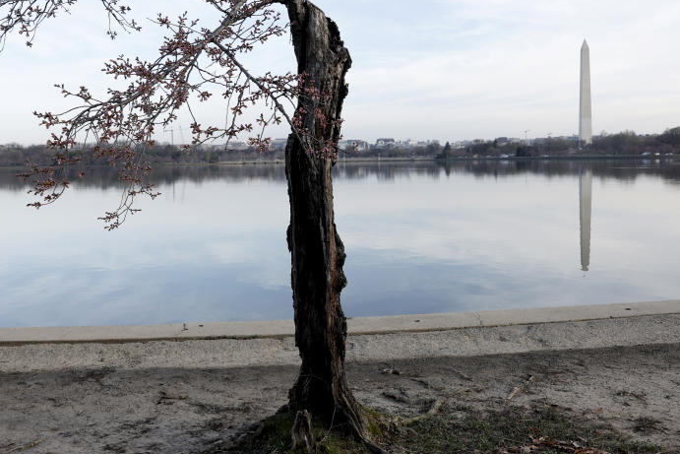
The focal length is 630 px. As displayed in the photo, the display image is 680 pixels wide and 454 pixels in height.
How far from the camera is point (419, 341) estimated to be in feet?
23.0

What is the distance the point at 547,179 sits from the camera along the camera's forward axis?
53.5 metres

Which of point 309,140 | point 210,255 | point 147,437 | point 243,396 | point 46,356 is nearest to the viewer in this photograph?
point 309,140

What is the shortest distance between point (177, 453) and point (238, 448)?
435 mm

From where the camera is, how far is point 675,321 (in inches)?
296

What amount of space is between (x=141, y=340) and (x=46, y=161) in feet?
13.7

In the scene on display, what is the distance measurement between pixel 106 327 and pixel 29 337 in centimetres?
87

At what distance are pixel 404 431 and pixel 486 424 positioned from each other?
0.64 metres

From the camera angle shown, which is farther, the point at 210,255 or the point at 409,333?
the point at 210,255

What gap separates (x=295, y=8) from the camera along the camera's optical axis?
426cm

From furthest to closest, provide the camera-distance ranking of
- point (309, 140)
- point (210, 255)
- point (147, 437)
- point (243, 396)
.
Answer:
point (210, 255)
point (243, 396)
point (147, 437)
point (309, 140)

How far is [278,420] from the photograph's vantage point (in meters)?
4.62

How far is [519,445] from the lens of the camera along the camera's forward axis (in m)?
4.51

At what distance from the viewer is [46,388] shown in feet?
19.2

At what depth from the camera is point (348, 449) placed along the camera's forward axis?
4381 millimetres

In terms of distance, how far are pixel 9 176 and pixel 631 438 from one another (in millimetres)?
85410

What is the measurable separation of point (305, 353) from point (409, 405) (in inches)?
51.1

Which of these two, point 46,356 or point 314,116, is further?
point 46,356

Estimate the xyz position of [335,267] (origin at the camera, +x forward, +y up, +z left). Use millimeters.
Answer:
(4492, -283, 35)

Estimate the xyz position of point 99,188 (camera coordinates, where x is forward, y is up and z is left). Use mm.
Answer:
(49705, 3064, 19004)

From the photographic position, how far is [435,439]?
462cm

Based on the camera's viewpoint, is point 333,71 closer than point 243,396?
Yes

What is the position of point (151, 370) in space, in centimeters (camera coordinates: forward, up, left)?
(634, -142, 188)
